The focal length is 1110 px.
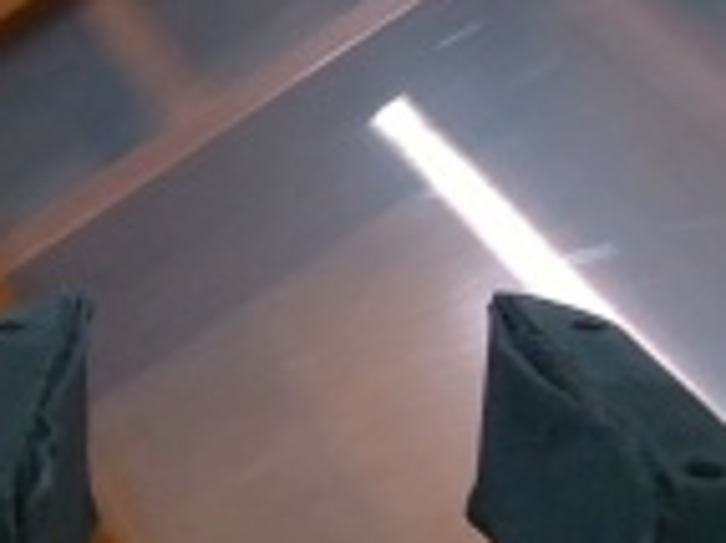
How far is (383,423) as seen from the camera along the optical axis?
8.61 inches

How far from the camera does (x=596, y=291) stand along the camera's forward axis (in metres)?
0.226

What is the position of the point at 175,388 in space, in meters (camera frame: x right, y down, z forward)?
(-0.040, 0.025, 0.230)

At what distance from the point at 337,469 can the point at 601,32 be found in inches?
4.55

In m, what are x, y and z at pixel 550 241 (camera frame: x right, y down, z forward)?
(0.037, -0.006, 0.234)

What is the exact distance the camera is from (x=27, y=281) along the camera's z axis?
0.248 m

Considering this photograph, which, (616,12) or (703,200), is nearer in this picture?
(703,200)

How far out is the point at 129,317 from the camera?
0.789 ft

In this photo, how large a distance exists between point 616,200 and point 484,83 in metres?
0.043

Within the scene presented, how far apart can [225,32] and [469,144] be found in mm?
72

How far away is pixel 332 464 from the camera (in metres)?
0.217

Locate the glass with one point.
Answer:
(642, 12)

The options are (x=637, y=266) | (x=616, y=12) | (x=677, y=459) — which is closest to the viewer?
(x=677, y=459)

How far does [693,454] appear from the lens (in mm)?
81

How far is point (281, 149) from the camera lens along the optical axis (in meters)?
0.258

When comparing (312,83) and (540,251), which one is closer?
(540,251)

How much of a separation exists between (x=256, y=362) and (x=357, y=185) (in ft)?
0.157

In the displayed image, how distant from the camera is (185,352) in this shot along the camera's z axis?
234 mm
